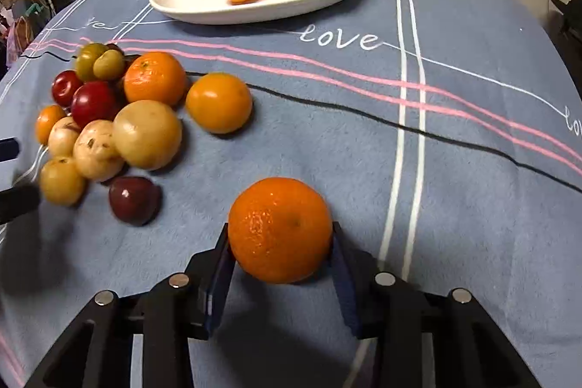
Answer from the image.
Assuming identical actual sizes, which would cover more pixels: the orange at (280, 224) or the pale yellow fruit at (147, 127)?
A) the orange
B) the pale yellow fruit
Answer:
A) the orange
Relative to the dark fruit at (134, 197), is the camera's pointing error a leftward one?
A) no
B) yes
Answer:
A) no
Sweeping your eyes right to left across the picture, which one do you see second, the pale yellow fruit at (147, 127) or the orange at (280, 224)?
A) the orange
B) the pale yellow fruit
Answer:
B) the pale yellow fruit
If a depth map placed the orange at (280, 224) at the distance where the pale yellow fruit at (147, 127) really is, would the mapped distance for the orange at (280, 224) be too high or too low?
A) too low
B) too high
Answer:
B) too high
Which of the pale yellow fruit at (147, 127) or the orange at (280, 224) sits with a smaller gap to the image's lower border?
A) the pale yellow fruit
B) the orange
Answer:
B) the orange
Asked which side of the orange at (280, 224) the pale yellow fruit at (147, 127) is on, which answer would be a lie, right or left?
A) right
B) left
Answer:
A) right
